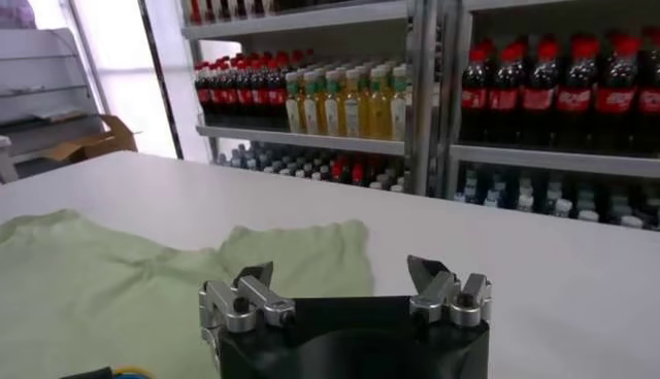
Of the pair the sleeve near (299, 257) and point (586, 55), the one farther out is point (586, 55).
From the camera, point (20, 123) is more distant than point (382, 135) by 156.1 centimeters.
The depth offset of point (322, 66) relative to point (334, 93) is 15.7 centimeters.
In the depth comparison of point (279, 146) and point (157, 64), the closer one is point (157, 64).
